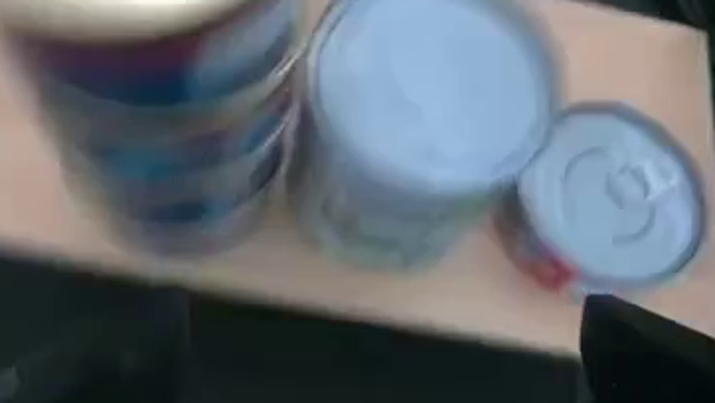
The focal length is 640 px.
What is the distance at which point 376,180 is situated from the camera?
0.665ft

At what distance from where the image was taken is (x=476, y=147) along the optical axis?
0.664 ft

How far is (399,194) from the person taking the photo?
0.204m

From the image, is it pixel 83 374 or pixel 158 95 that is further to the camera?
pixel 158 95

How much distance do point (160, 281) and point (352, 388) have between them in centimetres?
17.7

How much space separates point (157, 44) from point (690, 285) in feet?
0.886

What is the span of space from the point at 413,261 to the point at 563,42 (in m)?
0.158

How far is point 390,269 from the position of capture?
0.277 m

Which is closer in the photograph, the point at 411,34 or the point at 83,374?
the point at 83,374

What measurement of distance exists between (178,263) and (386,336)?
0.621 ft

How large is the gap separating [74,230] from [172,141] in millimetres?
121

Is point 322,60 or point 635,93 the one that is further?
point 635,93

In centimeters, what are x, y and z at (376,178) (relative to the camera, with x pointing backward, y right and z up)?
(-20.2, 0.6, 0.7)

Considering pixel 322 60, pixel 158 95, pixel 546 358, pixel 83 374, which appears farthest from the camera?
pixel 546 358

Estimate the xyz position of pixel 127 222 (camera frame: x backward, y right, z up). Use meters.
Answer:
(-0.233, -0.086, -0.008)

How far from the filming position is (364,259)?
26.9cm

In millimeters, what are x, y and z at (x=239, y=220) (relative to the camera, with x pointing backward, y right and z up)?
(-241, -45, -7)

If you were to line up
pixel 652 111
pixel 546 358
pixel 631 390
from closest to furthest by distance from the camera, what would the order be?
pixel 631 390, pixel 652 111, pixel 546 358

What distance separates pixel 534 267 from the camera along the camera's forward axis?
284 mm

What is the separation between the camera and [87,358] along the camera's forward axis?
0.240 feet

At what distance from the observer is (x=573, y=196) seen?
275 mm

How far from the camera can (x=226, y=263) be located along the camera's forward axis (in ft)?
0.882

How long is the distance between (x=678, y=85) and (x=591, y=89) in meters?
0.051
